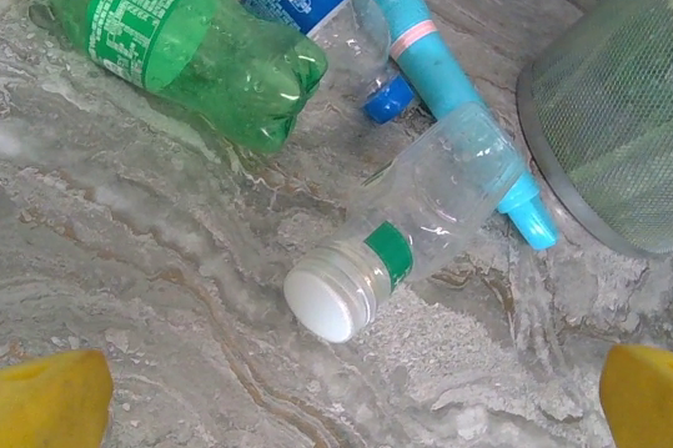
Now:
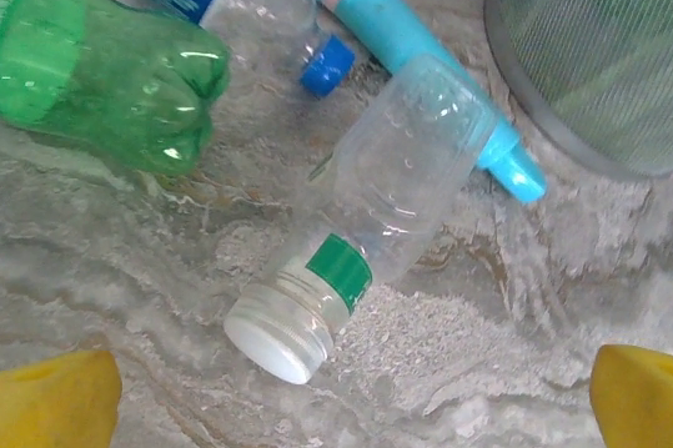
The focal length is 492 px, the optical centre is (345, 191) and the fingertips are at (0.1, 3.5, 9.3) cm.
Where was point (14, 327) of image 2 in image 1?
[113, 247]
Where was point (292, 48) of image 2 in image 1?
[363, 80]
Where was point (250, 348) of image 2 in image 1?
[305, 302]
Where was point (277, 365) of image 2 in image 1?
[327, 319]
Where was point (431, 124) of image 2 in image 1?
[473, 156]
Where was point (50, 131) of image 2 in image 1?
[172, 98]
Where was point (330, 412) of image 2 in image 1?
[353, 385]
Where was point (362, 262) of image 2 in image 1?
[408, 249]
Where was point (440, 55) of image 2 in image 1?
[481, 110]
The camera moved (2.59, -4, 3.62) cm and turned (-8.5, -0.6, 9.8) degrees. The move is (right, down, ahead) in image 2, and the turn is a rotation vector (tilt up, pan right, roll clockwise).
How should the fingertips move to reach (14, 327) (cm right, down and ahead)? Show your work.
Same point in image 1: (113, 247)
Lens distortion: small
Without the rotation = (113, 247) rotated by (8.5, 0.6, -9.8) degrees = (128, 212)
Disparity in y = 212 - 327 = -115 px
Pixels from centre = 212 - 191 = 21 px
Depth = (focal length * move down - pixels from centre * move ahead) / disparity = (492 * (-4) - 21 * 3.62) / (-115) = (-1968 - 76.02) / (-115) = -2044.02 / (-115) = 17.8 cm
Right of the camera ≈ -12.2 cm
Down from the camera ≈ 5.0 cm
Offset = (right, down, depth) - fingertips = (-12.2, 5.0, 17.8) - (0.1, 3.5, 9.3) = (-12.3, 1.5, 8.5) cm
Is that point where the fingertips would close? no
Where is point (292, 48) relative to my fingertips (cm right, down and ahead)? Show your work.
Same point in image 1: (363, 80)
Lens distortion: small
Without the rotation = (363, 80) rotated by (8.5, 0.6, -9.8) degrees = (343, -2)
Disparity in x = 343 - 292 = 51 px
Pixels from centre = 343 - 345 = -2 px
Depth = (focal length * move right - pixels from centre * move ahead) / disparity = (492 * 2.59 - (-2) * 3.62) / 51 = (1274.28 - (-7.24)) / 51 = 1281.52 / 51 = 25.1 cm
Right of the camera = (x - centre x) * depth / focal length = (292 - 345) * 25.1 / 492 = -2.7 cm
Down from the camera = (y - centre y) * depth / focal length = (48 - 191) * 25.1 / 492 = -7.3 cm
Offset = (right, down, depth) - fingertips = (-2.7, -7.3, 25.1) - (0.1, 3.5, 9.3) = (-2.8, -10.8, 15.8) cm
Is that point where the fingertips would close? no
